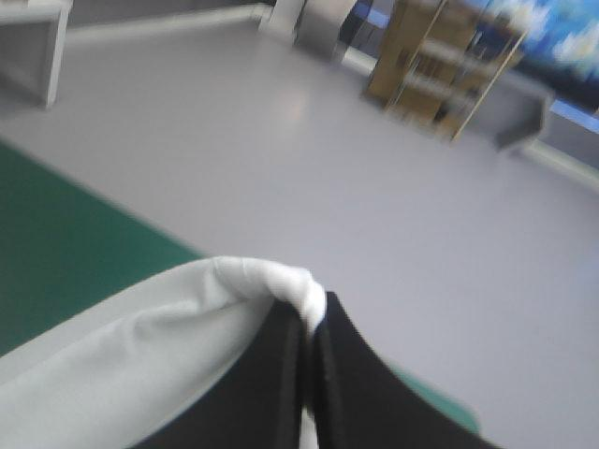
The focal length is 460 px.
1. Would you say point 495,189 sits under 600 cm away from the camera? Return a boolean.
True
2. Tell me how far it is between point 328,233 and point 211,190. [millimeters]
Approximately 616 mm
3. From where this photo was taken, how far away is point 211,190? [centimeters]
Approximately 223.6 cm
